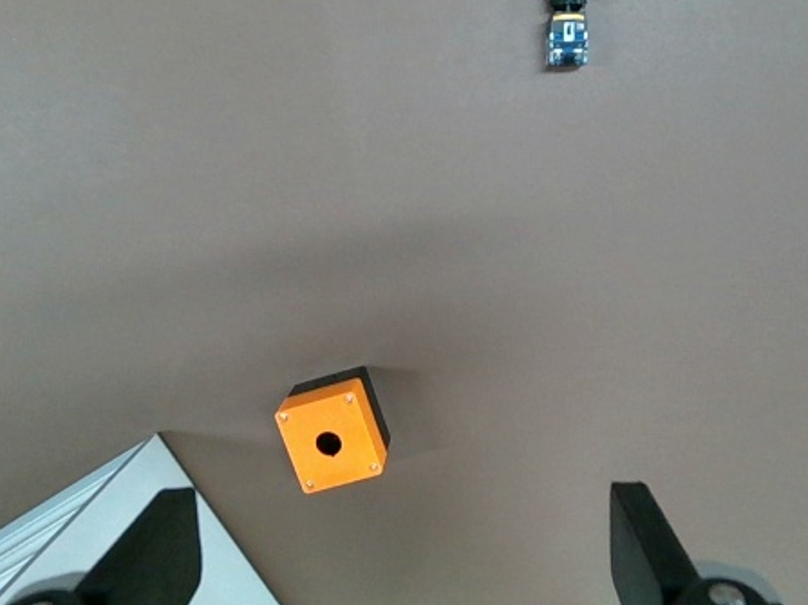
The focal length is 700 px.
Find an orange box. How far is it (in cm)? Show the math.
Position in the image: (331, 425)
Edges: (317, 380), (350, 481)
Size in pixels = sqrt((350 - 317)^2 + (481 - 380)^2) = 106 px
True size ≈ 9.1 cm
Depth = focal length * true size / size in pixels = 700 * 9.1 / 106 = 60.1 cm
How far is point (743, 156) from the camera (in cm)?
58.9
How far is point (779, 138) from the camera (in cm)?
58.5
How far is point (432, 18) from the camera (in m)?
0.579
